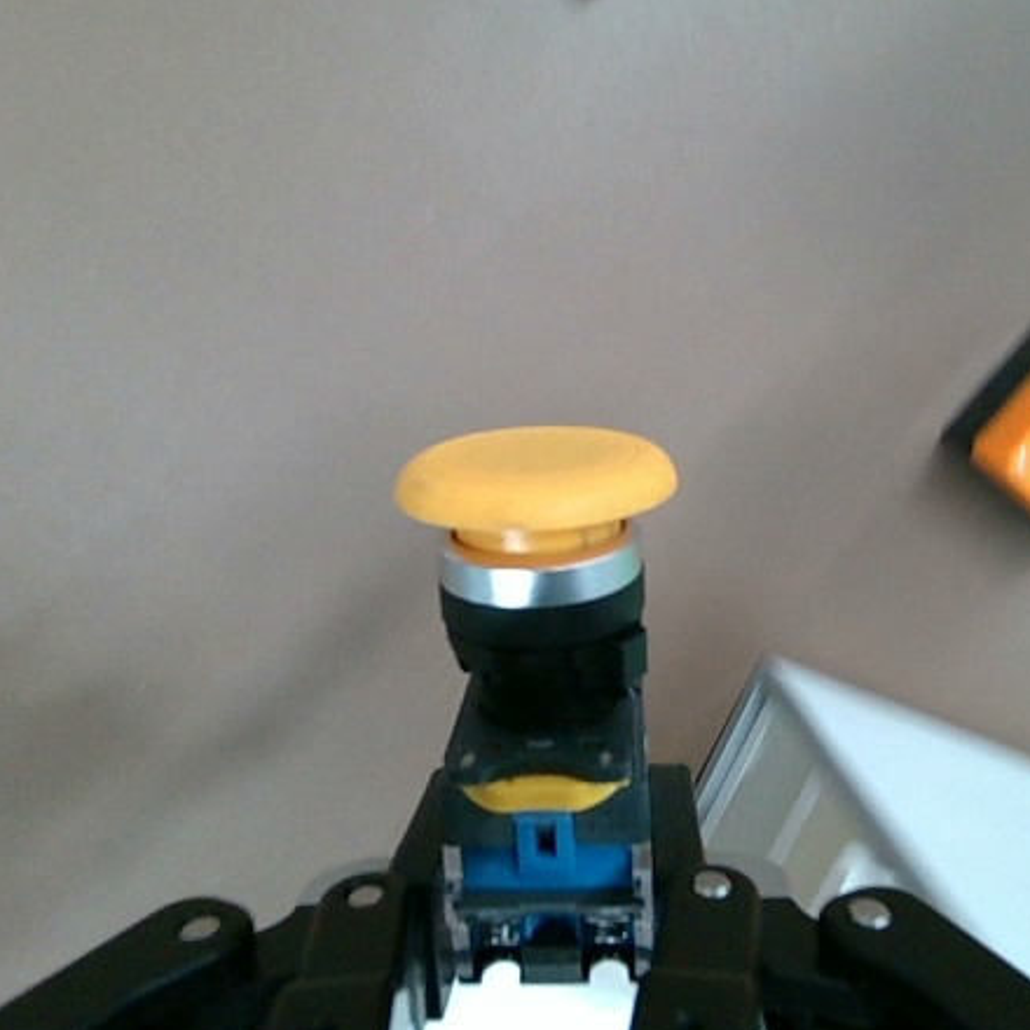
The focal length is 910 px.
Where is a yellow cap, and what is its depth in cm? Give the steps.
Pixel: (523, 492)
Opposite edges: (396, 490), (673, 490)
Apparent span = 673 − 396 = 277 px
True span ≈ 4.1 cm
Distance = focal length × true span ÷ apparent span = 910 × 4.1 ÷ 277 = 13.5 cm
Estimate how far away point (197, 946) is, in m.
0.104
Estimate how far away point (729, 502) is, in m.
0.436
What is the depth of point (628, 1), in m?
0.373
